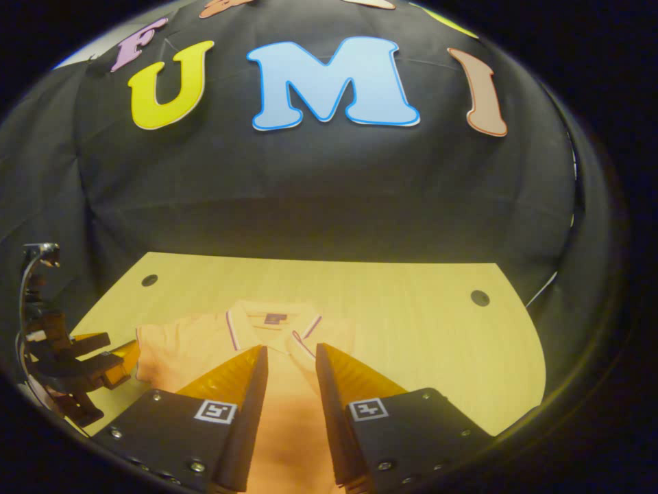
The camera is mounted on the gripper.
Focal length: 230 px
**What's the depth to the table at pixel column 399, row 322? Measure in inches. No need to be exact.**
Approximately 14in.

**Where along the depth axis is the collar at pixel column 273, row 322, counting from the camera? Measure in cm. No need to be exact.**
Its depth is about 35cm.

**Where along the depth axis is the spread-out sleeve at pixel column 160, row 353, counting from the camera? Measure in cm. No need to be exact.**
Somewhere near 25cm.

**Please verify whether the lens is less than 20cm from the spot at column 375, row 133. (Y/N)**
N

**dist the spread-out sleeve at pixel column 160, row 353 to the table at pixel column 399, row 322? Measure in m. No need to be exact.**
0.44m

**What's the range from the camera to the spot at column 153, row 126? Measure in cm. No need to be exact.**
About 36cm from the camera.

